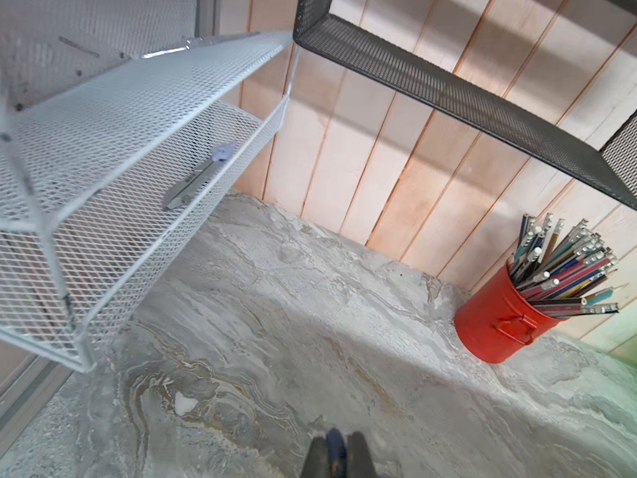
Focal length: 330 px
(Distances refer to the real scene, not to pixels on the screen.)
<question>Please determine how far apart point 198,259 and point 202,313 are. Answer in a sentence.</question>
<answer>The distance from point 198,259 to point 202,313 is 7.5 cm.</answer>
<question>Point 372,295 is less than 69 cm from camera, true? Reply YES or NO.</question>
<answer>YES</answer>
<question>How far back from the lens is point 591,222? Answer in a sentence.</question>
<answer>In this image, the depth of point 591,222 is roughly 44.3 cm.</answer>
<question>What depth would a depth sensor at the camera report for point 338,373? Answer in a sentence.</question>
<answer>Relative to the camera, point 338,373 sits at a depth of 36.9 cm.</answer>
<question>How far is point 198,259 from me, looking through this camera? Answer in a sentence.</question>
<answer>The camera is separated from point 198,259 by 42.3 cm.</answer>
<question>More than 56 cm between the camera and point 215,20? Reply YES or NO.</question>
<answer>NO</answer>
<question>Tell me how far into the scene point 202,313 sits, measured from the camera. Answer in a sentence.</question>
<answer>Point 202,313 sits 37.4 cm from the camera.</answer>
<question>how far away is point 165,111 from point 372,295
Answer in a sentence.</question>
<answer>The straight-line distance between point 372,295 and point 165,111 is 34.6 cm.</answer>
